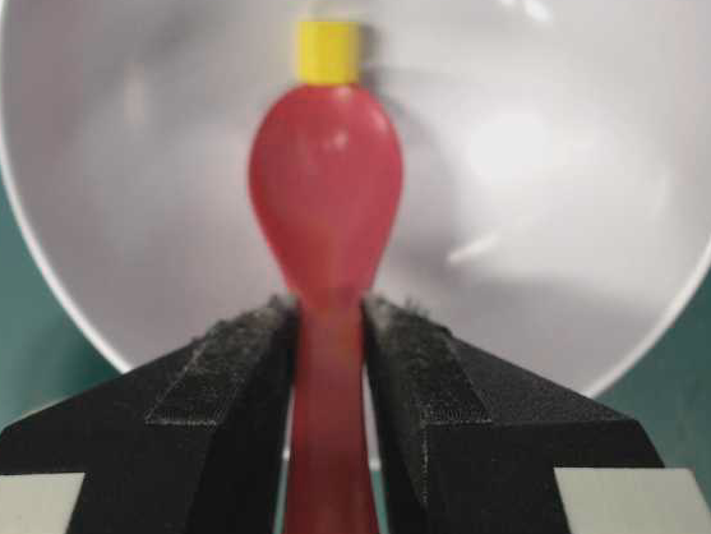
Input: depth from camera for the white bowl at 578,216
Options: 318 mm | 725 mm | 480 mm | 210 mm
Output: 210 mm
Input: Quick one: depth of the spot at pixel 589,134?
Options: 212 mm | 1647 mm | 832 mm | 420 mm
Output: 212 mm
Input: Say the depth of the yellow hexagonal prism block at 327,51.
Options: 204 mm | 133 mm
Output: 204 mm
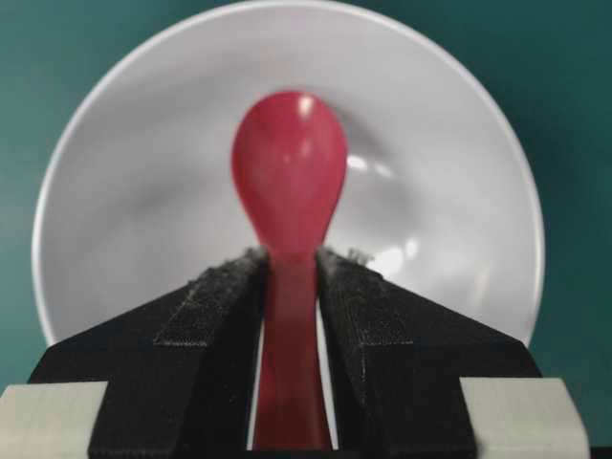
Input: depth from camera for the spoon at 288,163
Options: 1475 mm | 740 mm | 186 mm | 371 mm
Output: 186 mm
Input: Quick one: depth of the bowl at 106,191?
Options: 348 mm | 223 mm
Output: 223 mm
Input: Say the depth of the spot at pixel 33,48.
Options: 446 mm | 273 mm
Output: 273 mm
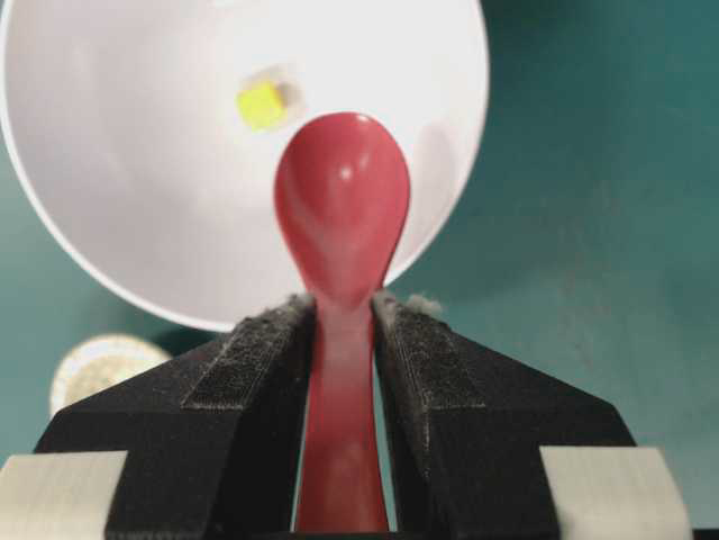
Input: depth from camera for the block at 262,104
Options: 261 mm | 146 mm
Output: 261 mm
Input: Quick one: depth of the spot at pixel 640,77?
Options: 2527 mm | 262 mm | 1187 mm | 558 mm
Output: 262 mm
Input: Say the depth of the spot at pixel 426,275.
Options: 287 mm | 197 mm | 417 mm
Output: 287 mm
